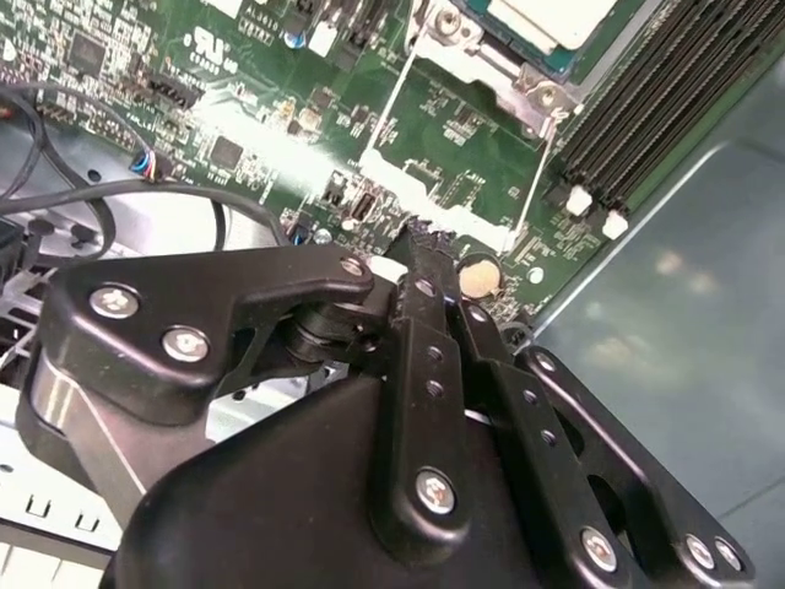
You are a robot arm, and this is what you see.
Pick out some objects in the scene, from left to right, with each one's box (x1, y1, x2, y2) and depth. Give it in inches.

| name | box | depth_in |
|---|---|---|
| green circuit board | [0, 0, 605, 320] | 7.6 |
| black memory slot | [562, 0, 710, 166] | 7.5 |
| black memory slot | [581, 2, 743, 180] | 7.1 |
| black memory slot | [591, 0, 776, 193] | 7.3 |
| black memory slot | [616, 11, 785, 195] | 7.1 |

